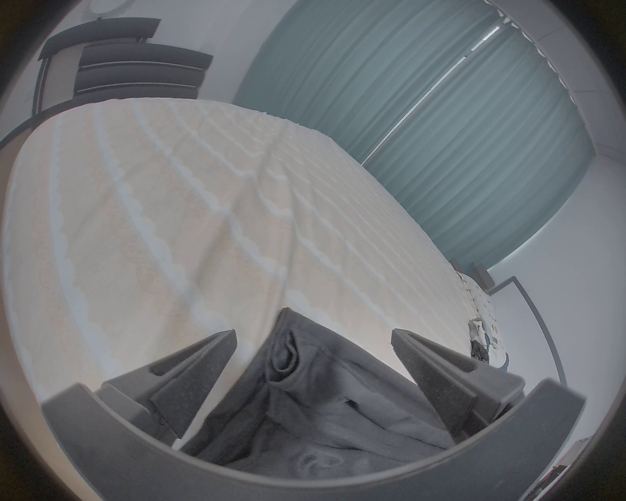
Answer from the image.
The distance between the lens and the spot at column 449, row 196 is 121.5 cm.
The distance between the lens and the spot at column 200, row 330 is 10.0 cm.
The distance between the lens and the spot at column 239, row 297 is 13.2 cm.
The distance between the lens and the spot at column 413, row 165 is 123.4 cm.
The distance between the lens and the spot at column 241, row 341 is 11.3 cm.
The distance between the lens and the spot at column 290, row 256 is 18.6 cm.
